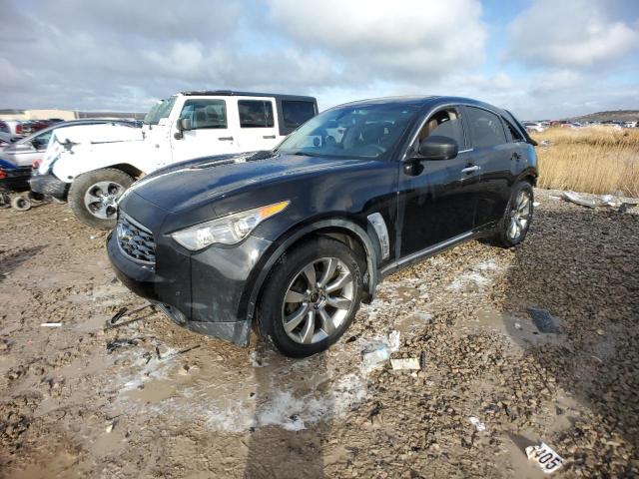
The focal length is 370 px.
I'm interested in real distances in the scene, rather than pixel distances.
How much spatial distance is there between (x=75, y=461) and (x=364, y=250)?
6.62ft

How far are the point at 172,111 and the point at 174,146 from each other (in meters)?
0.61

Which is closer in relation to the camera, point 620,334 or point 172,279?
point 172,279

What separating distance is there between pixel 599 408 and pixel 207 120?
21.1 feet

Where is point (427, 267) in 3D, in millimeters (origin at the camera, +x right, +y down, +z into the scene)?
(1185, 311, 4008)

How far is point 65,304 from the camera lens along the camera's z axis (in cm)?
335

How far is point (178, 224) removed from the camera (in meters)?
2.08

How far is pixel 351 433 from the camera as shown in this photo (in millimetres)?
1949

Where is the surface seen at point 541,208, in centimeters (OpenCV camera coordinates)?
(415, -59, 684)

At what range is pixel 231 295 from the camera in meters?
2.06

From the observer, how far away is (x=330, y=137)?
3367 millimetres

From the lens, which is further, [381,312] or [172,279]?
[381,312]

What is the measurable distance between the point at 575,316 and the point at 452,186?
1.48 metres

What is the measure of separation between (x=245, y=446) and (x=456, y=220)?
2.56 metres

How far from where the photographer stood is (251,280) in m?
2.06

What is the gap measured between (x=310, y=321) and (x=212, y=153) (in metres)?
4.88

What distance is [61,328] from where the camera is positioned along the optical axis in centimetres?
296

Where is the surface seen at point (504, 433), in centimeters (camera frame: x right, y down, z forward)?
(98, 103, 194)

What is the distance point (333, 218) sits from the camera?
2.37 meters

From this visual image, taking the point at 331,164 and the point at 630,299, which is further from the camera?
the point at 630,299

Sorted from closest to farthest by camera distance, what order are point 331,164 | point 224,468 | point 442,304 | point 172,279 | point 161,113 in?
1. point 224,468
2. point 172,279
3. point 331,164
4. point 442,304
5. point 161,113

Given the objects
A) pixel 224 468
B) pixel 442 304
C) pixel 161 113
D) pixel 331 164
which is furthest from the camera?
pixel 161 113

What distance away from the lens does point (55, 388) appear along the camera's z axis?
229cm
